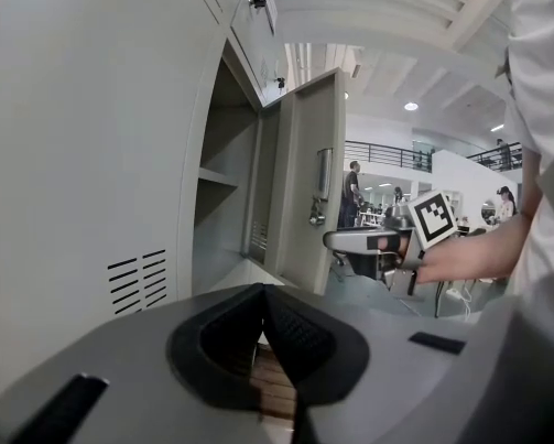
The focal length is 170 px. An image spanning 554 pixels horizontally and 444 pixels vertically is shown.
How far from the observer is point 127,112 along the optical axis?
0.083m

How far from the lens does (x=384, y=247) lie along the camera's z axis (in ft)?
0.727

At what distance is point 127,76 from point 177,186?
4.64 inches

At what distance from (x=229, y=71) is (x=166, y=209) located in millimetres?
297

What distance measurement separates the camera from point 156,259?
148 mm

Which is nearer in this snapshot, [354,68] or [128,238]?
[128,238]

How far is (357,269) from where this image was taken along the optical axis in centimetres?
28.0

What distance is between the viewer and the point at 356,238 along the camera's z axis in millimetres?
236

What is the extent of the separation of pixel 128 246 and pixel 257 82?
426 mm

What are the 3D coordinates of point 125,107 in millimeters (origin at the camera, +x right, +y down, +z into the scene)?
(-115, -86, 79)

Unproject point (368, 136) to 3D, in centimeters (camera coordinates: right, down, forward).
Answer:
(336.3, -301.1, 520.7)

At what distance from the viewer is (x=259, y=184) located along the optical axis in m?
0.438

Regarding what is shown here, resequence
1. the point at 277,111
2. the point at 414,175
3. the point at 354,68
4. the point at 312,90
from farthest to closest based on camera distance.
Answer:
the point at 414,175, the point at 354,68, the point at 277,111, the point at 312,90

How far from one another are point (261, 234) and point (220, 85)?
1.242 feet

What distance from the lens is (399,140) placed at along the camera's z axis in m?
4.971

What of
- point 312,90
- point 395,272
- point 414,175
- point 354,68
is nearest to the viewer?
point 395,272

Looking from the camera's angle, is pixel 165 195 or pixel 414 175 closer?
pixel 165 195

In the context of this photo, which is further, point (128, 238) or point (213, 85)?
point (213, 85)

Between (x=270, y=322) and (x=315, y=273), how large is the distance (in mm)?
197

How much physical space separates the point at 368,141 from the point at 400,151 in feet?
4.164

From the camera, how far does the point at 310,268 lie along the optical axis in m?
0.290

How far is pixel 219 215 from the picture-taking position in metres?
0.483

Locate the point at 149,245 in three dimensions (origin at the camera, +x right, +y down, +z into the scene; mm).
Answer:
(-123, 25, 136)
